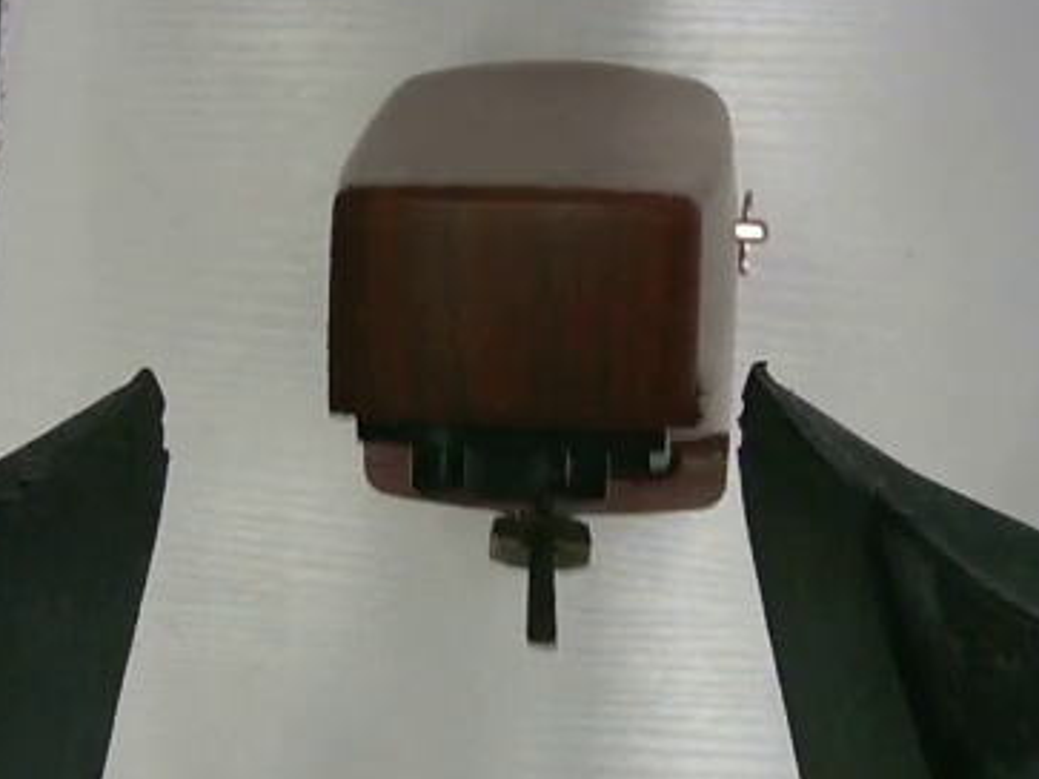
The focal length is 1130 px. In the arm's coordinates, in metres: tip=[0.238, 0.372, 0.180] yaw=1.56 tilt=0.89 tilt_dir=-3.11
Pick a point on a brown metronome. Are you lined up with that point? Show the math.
Brown metronome: pixel (542, 242)
Where the gripper would land if lowered straight down: (451, 412)
Gap right in the picture: about 0.013 m
Gap up in the picture: about 0.021 m
Picture right, in the arm's axes = (cos(yaw), sin(yaw)) = (cos(1.56), sin(1.56)) = (0.011, 1.000)
Picture up, in the arm's axes = (-sin(yaw), cos(yaw)) = (-1.000, 0.011)
Move = gap right * picture right + gap up * picture up = 0.013 * (0.011, 1.000) + 0.021 * (-1.000, 0.011) = (-0.021, 0.013) m
Target = tip + move = (0.238, 0.372) + (-0.021, 0.013) = (0.217, 0.385) m
Distance to move = sqrt((-0.021)^2 + 0.013^2) = 0.025 m
Lined up (within 0.02 m)? 0.025 >= 0.02, so no
